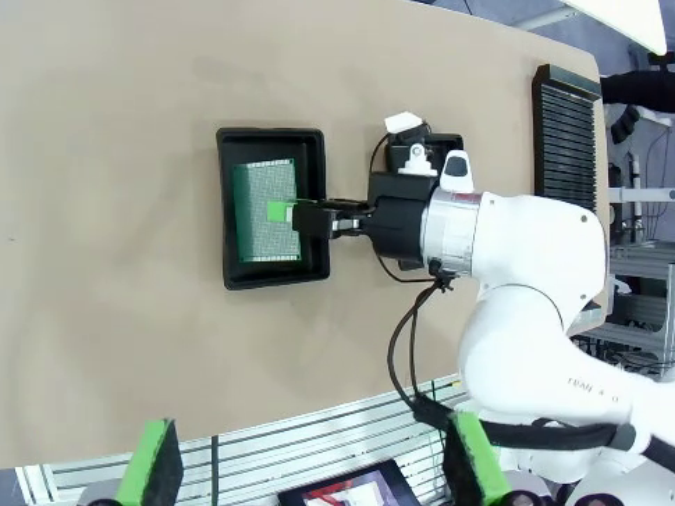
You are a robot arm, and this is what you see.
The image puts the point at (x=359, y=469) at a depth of 88.7 cm.
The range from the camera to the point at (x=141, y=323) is 55.6 cm.
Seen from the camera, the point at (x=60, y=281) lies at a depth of 50.7 cm.
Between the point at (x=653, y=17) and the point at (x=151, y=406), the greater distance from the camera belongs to the point at (x=653, y=17).
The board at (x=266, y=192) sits 62.0 cm from the camera.
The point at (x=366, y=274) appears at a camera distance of 70.0 cm.
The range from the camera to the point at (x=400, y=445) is 93.2 cm.
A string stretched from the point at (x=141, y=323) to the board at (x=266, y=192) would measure 22.2 cm.
